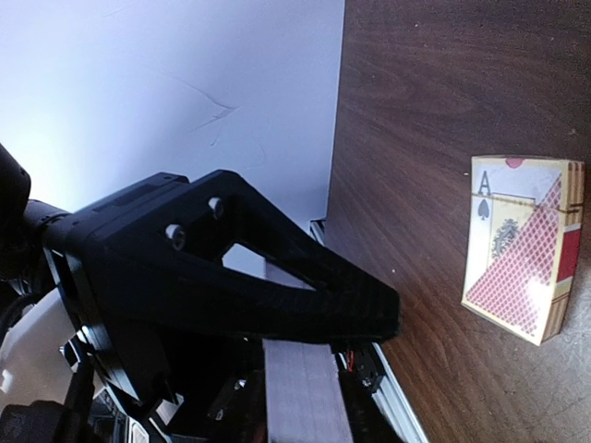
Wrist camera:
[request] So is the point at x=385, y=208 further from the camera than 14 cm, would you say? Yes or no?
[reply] Yes.
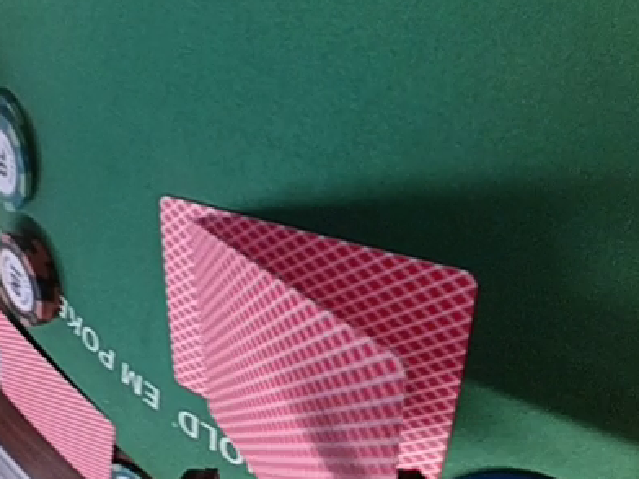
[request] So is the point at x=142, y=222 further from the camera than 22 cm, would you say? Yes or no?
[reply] No.
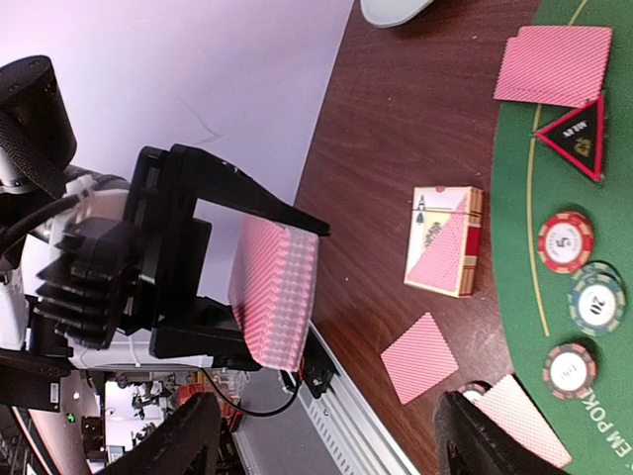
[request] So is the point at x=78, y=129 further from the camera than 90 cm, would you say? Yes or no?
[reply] No.
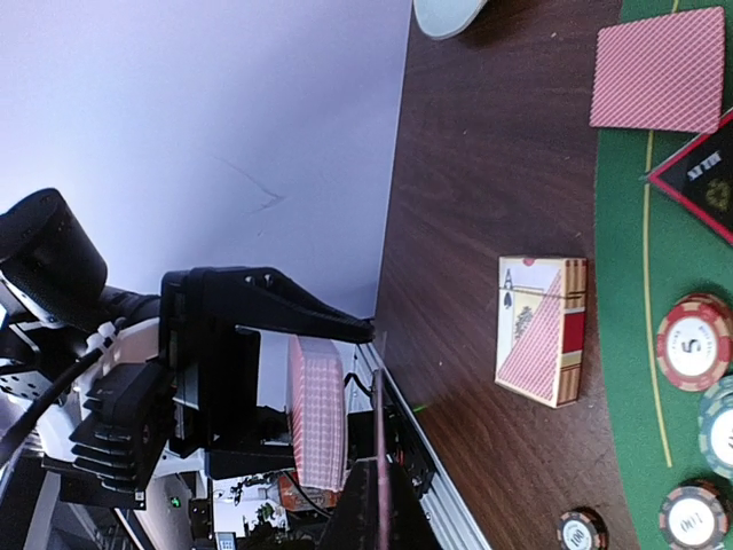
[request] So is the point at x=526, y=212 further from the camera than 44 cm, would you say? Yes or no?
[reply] No.
